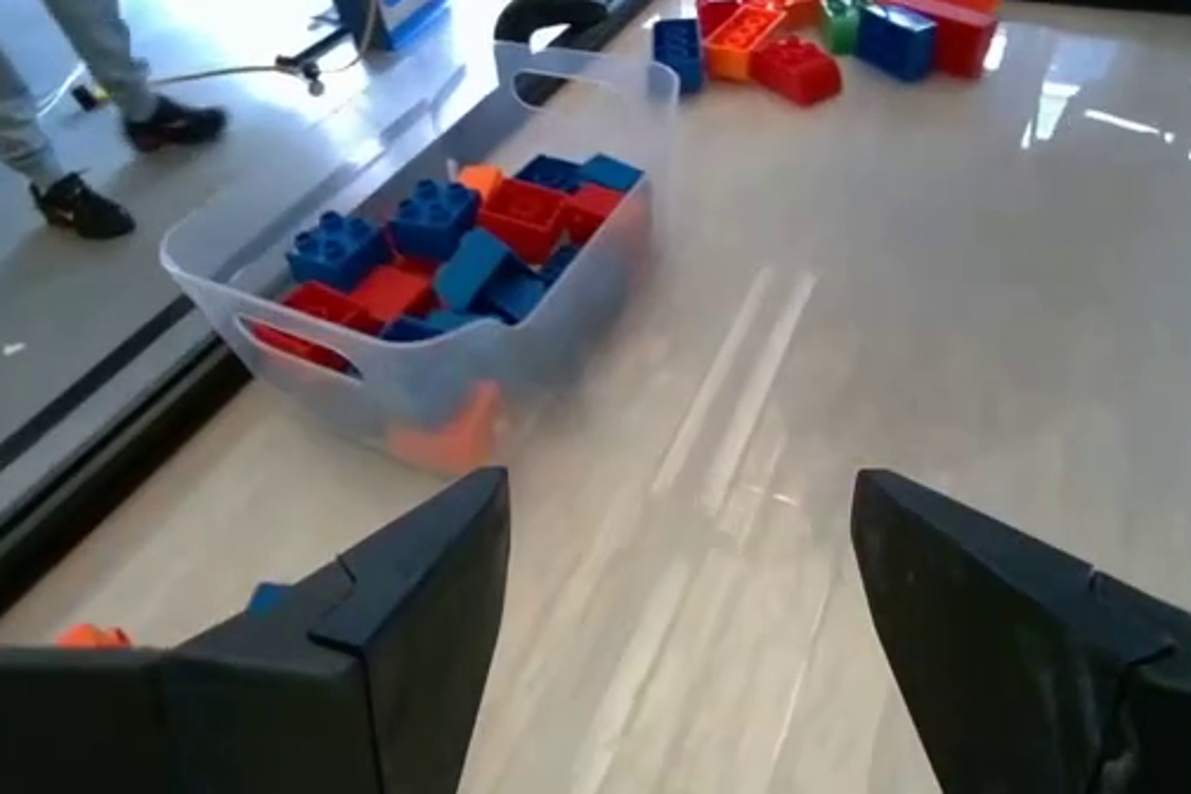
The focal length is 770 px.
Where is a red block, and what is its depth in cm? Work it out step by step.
Location: (797, 69)
Edge pixels: (759, 50), (837, 89)
Apparent span = sqrt((837 - 759)**2 + (89 - 50)**2) = 87 px
Physical span ~ 5.5 cm
Depth = focal length * physical span / apparent span = 770 * 5.5 / 87 = 48.7 cm
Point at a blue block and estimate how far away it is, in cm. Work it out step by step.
Location: (438, 211)
Edge pixels: (416, 255), (452, 183)
Apparent span = sqrt((452 - 416)**2 + (255 - 183)**2) = 80 px
Physical span ~ 3.7 cm
Depth = focal length * physical span / apparent span = 770 * 3.7 / 80 = 35.6 cm
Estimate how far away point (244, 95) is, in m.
2.52
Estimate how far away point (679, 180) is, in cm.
42.2
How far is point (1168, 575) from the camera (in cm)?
24.1
